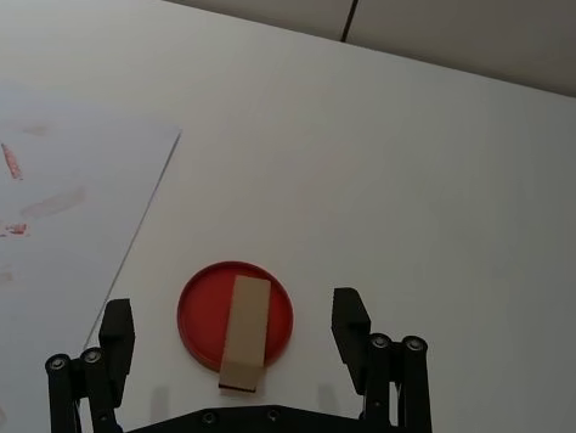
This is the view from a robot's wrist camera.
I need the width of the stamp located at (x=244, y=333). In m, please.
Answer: 0.018m
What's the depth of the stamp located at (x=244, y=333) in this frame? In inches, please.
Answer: 8.7in
